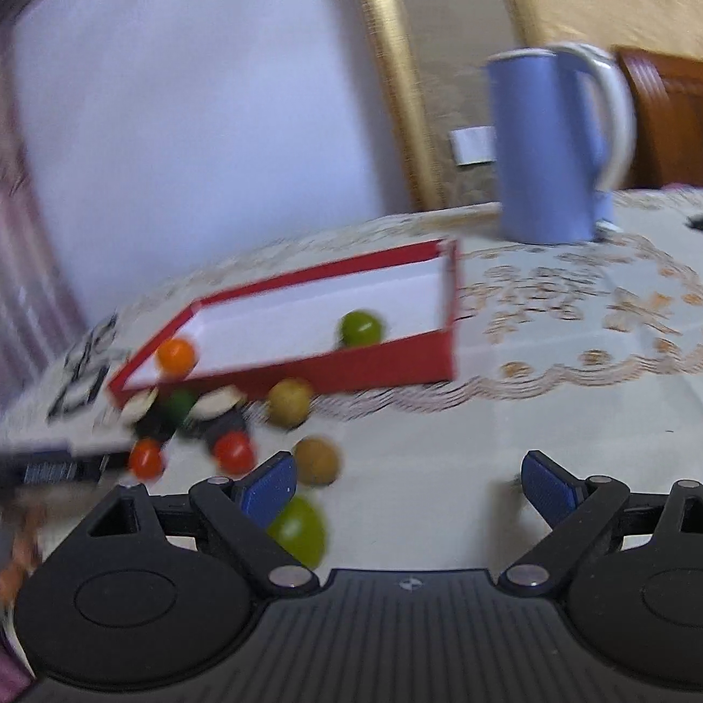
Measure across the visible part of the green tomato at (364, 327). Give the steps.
Physical size: about 3.1 cm
Edge pixels: (339, 329), (383, 326)
Apparent size = sqrt((383 - 339)^2 + (329 - 326)^2) = 44 px
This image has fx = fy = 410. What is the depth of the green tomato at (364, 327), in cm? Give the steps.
Depth = focal length * physical size / apparent size = 410 * 3.1 / 44 = 28.9 cm
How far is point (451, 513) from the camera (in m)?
0.16
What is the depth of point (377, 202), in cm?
100.0
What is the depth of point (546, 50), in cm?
31.8
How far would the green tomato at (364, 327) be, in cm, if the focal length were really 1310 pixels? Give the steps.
Depth = focal length * physical size / apparent size = 1310 * 3.1 / 44 = 92.3 cm
